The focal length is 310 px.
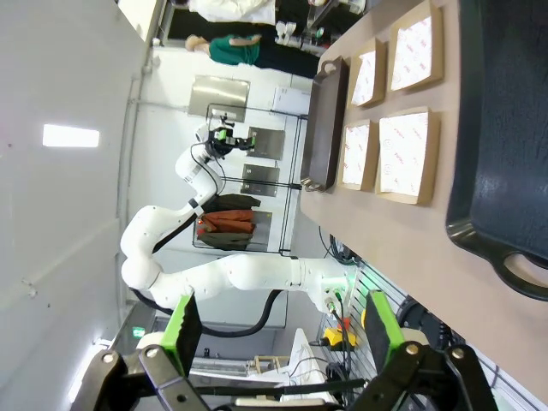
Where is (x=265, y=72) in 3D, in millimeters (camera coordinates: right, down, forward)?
(-147, -2074, 4270)

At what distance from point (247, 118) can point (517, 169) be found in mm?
4318

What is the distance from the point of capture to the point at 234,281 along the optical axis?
36.20 inches

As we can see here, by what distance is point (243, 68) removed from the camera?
4.234 m

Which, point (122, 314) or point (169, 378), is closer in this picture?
point (169, 378)

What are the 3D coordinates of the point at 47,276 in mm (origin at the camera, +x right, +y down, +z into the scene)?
(-2013, 569, 2184)

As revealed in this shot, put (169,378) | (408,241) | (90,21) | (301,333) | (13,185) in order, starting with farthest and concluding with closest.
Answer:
(90,21) > (13,185) > (301,333) > (408,241) > (169,378)

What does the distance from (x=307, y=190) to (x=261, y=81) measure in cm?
379.5

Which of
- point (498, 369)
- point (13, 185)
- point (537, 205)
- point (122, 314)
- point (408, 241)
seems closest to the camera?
point (537, 205)

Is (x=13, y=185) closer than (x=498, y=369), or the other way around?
(x=498, y=369)

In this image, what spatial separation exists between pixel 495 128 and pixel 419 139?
6.12 inches

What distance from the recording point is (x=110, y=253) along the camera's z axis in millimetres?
3663

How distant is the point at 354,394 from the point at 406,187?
63.9 cm

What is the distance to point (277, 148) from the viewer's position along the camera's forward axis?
4.412m

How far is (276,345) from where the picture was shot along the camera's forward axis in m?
4.455

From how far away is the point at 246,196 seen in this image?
13.708 feet

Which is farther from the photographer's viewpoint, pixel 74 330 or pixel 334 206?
pixel 74 330

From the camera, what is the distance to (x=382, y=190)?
1.752 feet

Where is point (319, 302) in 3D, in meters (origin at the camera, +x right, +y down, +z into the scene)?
(0.149, 0.300, 0.997)

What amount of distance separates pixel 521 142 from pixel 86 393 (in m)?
0.387

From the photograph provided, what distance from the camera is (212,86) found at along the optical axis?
4210mm

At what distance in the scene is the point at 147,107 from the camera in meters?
4.118

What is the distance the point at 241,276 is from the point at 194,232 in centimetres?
343.6
